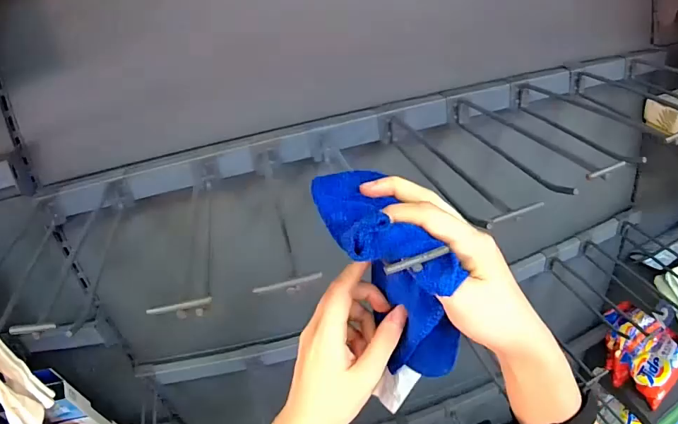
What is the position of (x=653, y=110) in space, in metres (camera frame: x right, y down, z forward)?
(0.528, -0.148, 0.574)

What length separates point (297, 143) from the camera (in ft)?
1.42

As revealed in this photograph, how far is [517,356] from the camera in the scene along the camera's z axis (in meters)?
0.25

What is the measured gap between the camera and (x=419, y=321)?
277mm

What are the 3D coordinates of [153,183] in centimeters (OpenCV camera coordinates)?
(-18.7, -2.4, 41.2)

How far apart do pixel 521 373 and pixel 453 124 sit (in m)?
0.29

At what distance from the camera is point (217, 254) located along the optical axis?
19.28 inches

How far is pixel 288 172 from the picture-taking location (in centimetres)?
45.3

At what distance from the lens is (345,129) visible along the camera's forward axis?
1.438 feet

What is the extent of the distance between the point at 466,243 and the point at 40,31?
441mm

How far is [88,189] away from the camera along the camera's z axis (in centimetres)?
40.6

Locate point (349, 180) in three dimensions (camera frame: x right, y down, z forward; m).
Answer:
(0.007, -0.021, 0.288)

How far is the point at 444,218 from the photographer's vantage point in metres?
0.25

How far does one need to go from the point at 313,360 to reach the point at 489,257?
131 mm

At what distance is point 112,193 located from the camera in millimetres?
408

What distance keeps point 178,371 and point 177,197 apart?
0.27 meters
